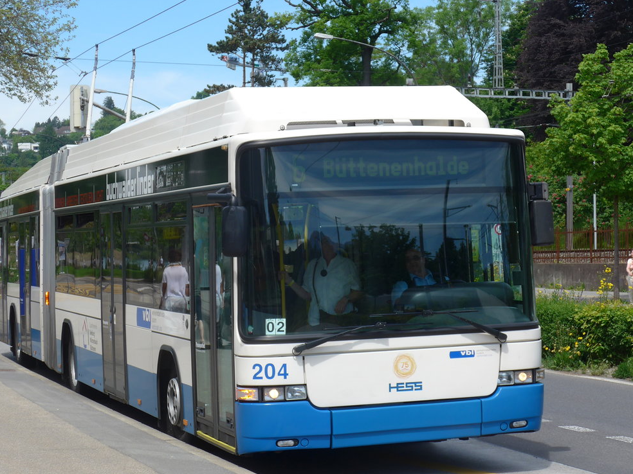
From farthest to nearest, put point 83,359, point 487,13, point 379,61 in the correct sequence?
point 487,13 > point 379,61 > point 83,359

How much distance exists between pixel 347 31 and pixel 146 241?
45.1m

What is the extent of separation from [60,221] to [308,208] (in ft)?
23.5

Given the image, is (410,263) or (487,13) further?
(487,13)

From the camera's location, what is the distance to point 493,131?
8.17m

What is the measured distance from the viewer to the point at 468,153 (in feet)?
26.6

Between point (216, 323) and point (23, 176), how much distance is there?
9.99 meters

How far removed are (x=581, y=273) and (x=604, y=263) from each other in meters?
1.06

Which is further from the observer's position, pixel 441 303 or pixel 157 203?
pixel 157 203

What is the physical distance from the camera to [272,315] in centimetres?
761

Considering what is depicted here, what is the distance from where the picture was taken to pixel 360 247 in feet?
25.4

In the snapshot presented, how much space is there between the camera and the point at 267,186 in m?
7.70

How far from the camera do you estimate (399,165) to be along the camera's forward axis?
7923 millimetres

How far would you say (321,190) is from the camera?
773 centimetres

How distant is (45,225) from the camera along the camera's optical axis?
1495 cm

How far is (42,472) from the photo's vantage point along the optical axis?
7364mm

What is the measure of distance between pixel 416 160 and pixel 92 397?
24.3 ft

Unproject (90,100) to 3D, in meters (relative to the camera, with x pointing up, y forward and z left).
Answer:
(4.31, 33.58, 7.13)

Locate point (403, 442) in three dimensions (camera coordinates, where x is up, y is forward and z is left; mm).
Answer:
(-1503, 7808, -633)

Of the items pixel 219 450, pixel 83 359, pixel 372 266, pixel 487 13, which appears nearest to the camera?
pixel 372 266

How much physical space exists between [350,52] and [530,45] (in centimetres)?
1015

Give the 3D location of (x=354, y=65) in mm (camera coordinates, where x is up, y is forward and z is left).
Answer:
(9076, 56451, -1992)

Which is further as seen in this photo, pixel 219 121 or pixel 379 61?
pixel 379 61
